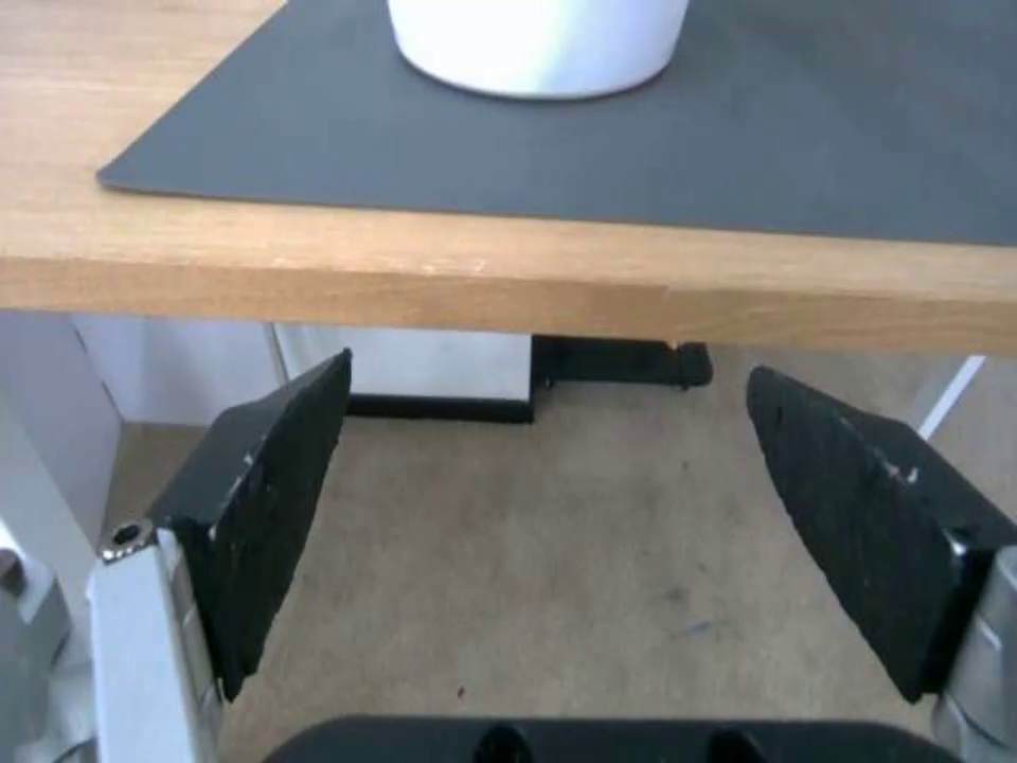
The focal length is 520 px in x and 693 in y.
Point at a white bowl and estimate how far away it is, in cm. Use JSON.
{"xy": [520, 49], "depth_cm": 27.2}
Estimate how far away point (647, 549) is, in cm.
105.5
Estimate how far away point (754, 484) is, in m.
1.146
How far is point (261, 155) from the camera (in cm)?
25.2
